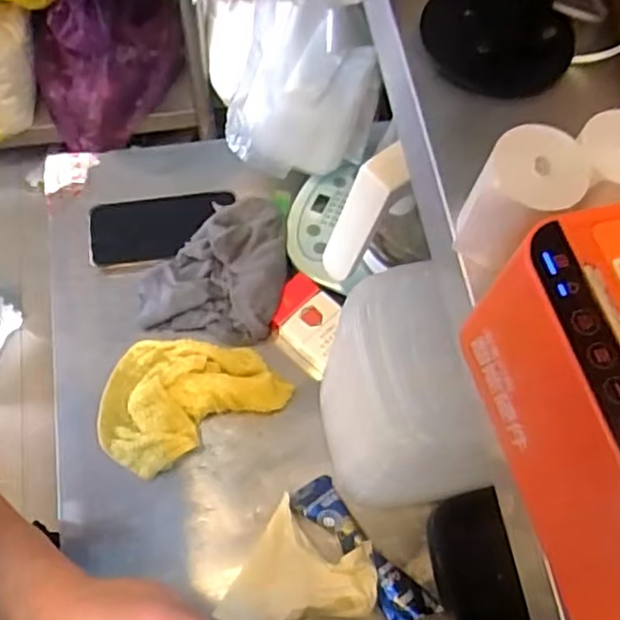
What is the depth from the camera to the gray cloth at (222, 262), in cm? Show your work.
Edge pixels: (142, 281), (285, 281)
True size parallel to the image plane ~ 14.6 cm
Size in pixels = 285 - 142 = 143 px
Focal length ~ 650 px
Depth = focal length * true size / size in pixels = 650 * 14.6 / 143 = 66.4 cm
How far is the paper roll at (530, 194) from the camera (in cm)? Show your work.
Edge pixels: (561, 130), (487, 270)
True size parallel to the image plane ~ 8.2 cm
Size in pixels = sqrt((561 - 487)**2 + (270 - 130)**2) = 158 px
Depth = focal length * true size / size in pixels = 650 * 8.2 / 158 = 33.7 cm
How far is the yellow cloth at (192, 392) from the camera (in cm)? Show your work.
Edge pixels: (98, 443), (261, 356)
True size parallel to the image plane ~ 17.7 cm
Size in pixels = sqrt((261 - 98)**2 + (443 - 356)**2) = 185 px
Depth = focal length * true size / size in pixels = 650 * 17.7 / 185 = 62.2 cm
